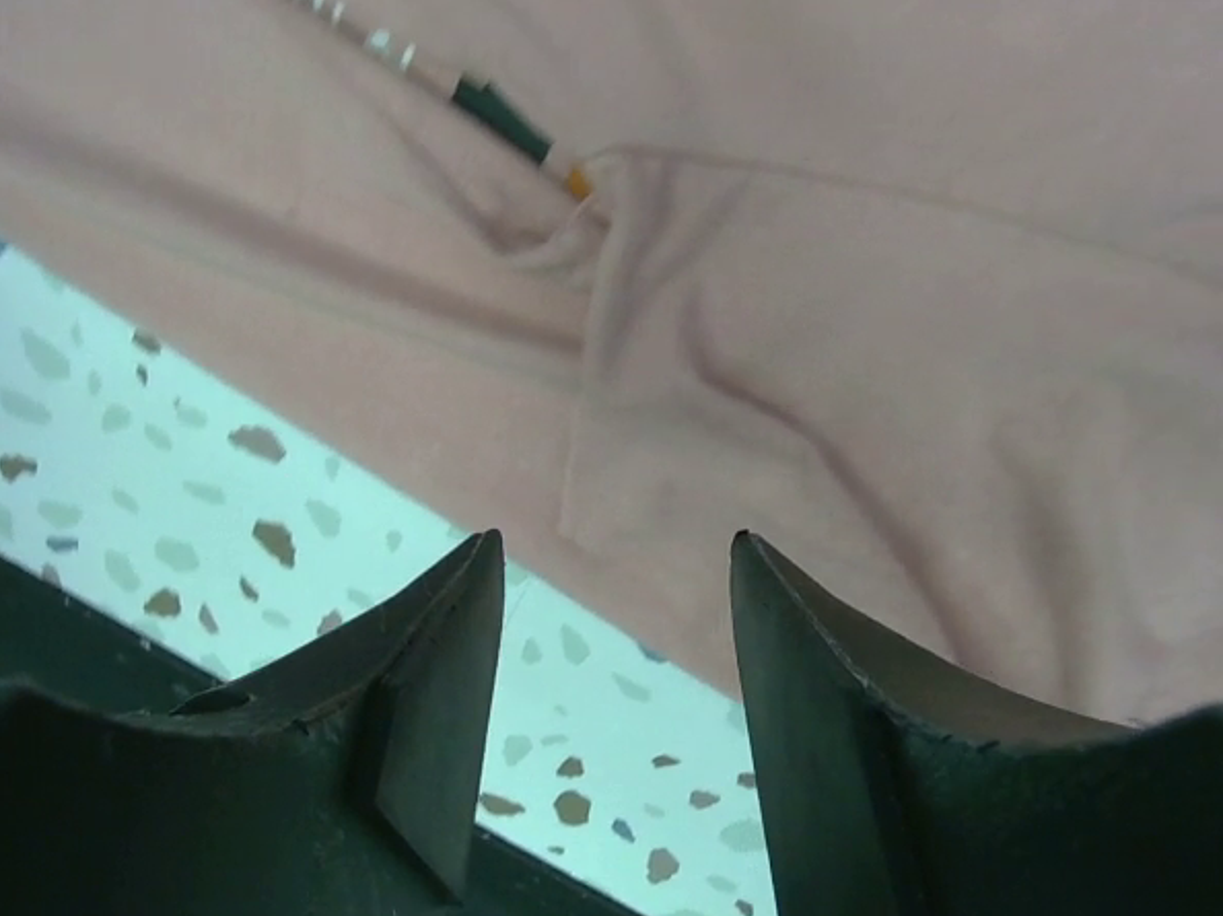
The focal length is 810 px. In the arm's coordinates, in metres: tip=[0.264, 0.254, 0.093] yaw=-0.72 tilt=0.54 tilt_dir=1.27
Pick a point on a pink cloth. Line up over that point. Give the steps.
Pink cloth: pixel (946, 348)
Going straight down, the gripper lands at: (689, 404)
Gap right in the image ≈ 0.065 m
Gap up in the image ≈ 0.020 m
Image right, in the arm's axes = (cos(yaw), sin(yaw)) = (cos(-0.72), sin(-0.72)) = (0.752, -0.659)
Image up, in the arm's axes = (-sin(yaw), cos(yaw)) = (0.659, 0.752)
Move = gap right × image right + gap up × image up = 0.065 × (0.752, -0.659) + 0.020 × (0.659, 0.752) = (0.062, -0.028) m
Target = tip + move = (0.264, 0.254) + (0.062, -0.028) = (0.326, 0.226) m
Distance to move = √(0.062² + (-0.028)²) = 0.068 m
Lined up before the move (within 0.02 m)? 0.068 ≥ 0.02, so no
